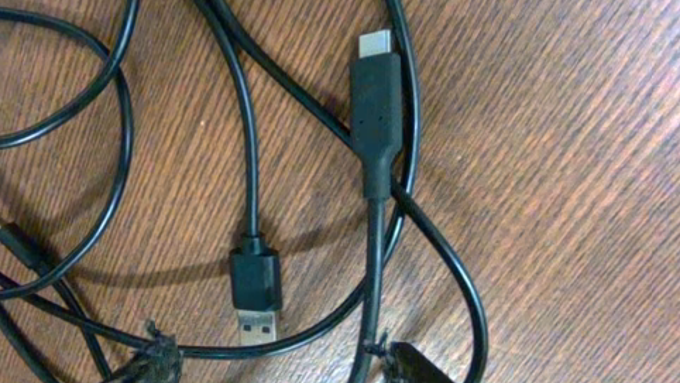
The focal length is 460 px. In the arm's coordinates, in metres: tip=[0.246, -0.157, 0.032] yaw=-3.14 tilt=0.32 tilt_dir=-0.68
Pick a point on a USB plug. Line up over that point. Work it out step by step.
USB plug: at (256, 293)
Where the gripper would land: (322, 284)
Gap right in the image ≈ -0.017 m
Gap up in the image ≈ -0.001 m
Image right, in the arm's axes = (cos(yaw), sin(yaw)) = (cos(-3.14), sin(-3.14)) = (-1.000, -0.002)
Image up, in the arm's axes = (-sin(yaw), cos(yaw)) = (0.002, -1.000)
Move = gap right × image right + gap up × image up = -0.017 × (-1.000, -0.002) + (-0.001) × (0.002, -1.000) = (0.017, 0.001) m
Goal = tip + move = (0.246, -0.157) + (0.017, 0.001) = (0.263, -0.156) m
Length of the move = √(0.017² + 0.001²) = 0.017 m
Already lined up (within 0.02 m)? 0.017 < 0.02, so yes
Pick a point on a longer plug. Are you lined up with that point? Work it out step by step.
Longer plug: at (375, 88)
Where the gripper would land: (322, 284)
Gap right in the image ≈ 0.013 m
Gap up in the image ≈ 0.055 m
Image right, in the arm's axes = (cos(yaw), sin(yaw)) = (cos(-3.14), sin(-3.14)) = (-1.000, -0.002)
Image up, in the arm's axes = (-sin(yaw), cos(yaw)) = (0.002, -1.000)
Move = gap right × image right + gap up × image up = 0.013 × (-1.000, -0.002) + 0.055 × (0.002, -1.000) = (-0.013, -0.055) m
Goal = tip + move = (0.246, -0.157) + (-0.013, -0.055) = (0.233, -0.212) m
Length of the move = √((-0.013)² + (-0.055)²) = 0.057 m
Lined up (within 0.02 m)? 0.057 ≥ 0.02, so no
